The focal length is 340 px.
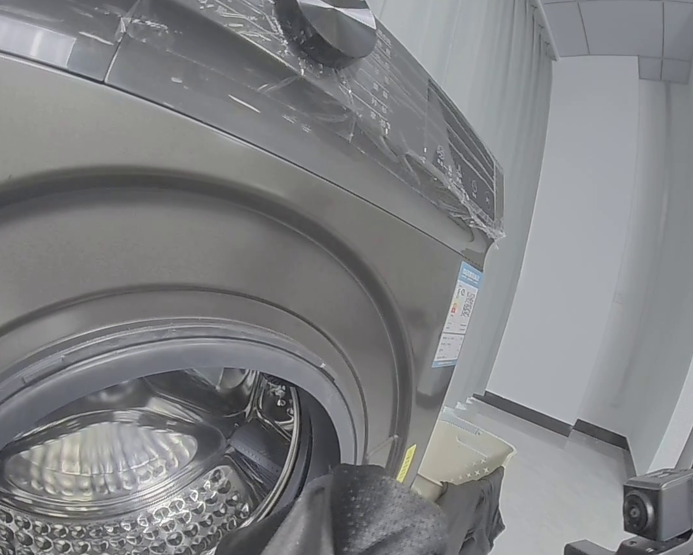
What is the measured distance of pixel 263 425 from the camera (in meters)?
0.523

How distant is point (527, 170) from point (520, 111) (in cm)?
38.1

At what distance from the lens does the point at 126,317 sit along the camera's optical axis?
0.135m

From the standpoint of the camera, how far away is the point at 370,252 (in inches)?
9.02

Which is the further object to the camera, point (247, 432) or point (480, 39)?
point (480, 39)

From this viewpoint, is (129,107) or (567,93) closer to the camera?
(129,107)

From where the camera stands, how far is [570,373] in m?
2.020

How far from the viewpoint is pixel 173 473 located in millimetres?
455

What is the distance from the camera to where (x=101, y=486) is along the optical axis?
1.203 feet

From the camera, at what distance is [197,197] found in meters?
0.147

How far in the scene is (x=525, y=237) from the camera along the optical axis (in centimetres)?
218.5

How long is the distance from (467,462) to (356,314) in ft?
2.805

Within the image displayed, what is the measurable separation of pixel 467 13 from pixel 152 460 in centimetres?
188.3

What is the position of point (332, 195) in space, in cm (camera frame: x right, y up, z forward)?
(-0.8, 4.7, 19.3)

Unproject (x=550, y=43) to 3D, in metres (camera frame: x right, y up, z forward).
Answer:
(1.600, 1.858, 2.108)

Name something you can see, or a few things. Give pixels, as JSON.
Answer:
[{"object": "pinched cloth", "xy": [385, 511]}]

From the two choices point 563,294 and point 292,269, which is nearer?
point 292,269

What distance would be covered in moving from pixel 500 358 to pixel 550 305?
1.746 feet
